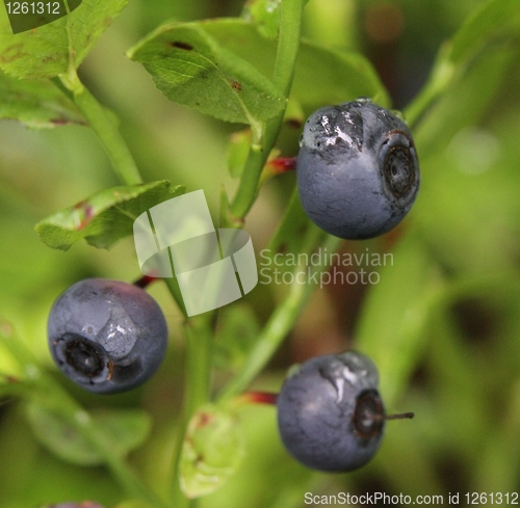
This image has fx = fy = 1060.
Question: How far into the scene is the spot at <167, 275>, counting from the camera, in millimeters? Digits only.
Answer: 63

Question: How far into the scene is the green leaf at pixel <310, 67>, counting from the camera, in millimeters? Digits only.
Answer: 72

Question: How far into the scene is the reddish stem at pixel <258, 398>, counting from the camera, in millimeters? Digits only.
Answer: 67

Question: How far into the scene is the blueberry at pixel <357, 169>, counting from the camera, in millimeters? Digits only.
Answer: 56

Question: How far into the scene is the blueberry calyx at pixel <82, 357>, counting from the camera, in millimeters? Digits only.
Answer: 62

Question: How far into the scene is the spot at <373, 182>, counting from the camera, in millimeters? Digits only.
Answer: 56

